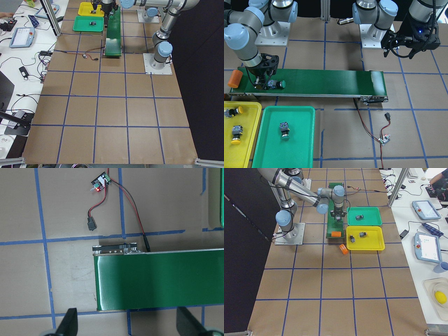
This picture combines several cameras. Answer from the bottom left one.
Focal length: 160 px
> left or right of the gripper, the circuit board seen at <101, 183>?
A. right
B. left
B
> left or right of the gripper, the conveyor belt seen at <158, 280>?
A. left
B. right
B
> What distance is the circuit board seen at <101, 183> from the camera at?
A. 84 mm
B. 465 mm
C. 148 mm
D. 262 mm
B
